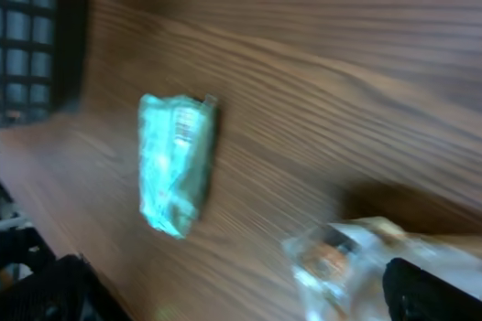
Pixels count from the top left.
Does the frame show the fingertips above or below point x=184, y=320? above
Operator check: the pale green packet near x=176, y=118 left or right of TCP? left
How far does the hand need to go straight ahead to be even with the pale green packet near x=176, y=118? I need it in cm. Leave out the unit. 15.6
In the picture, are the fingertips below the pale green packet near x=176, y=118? yes
